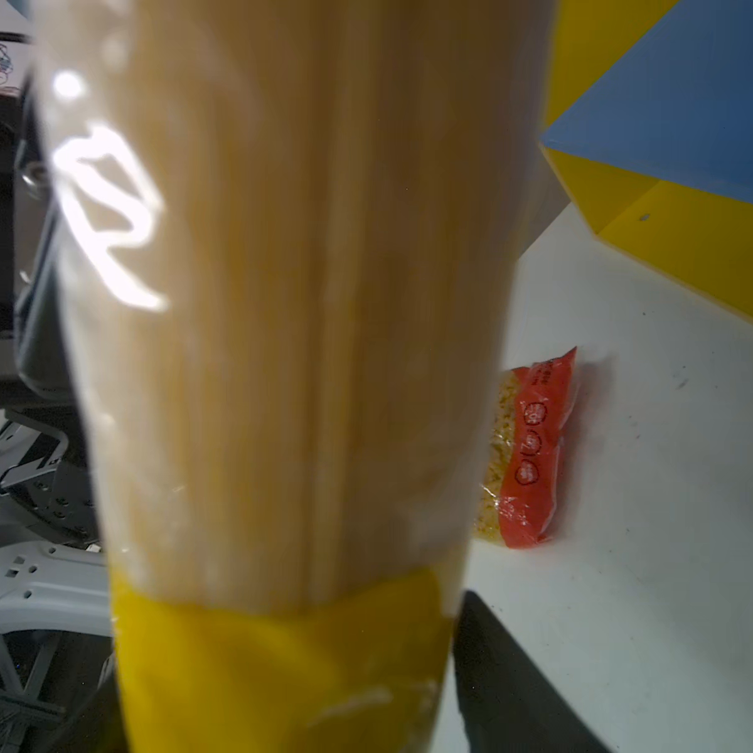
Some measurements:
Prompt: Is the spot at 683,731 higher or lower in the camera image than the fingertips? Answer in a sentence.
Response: In the camera image, the spot at 683,731 appears lower than the fingertips.

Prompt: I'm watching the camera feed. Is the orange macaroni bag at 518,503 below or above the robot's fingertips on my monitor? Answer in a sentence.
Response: The orange macaroni bag at 518,503 appears above the robot's fingertips in the picture.

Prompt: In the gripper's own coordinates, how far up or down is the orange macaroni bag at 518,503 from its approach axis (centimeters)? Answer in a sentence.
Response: Shift 15.5cm down.

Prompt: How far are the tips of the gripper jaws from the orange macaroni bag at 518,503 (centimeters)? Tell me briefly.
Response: 29.5cm away.

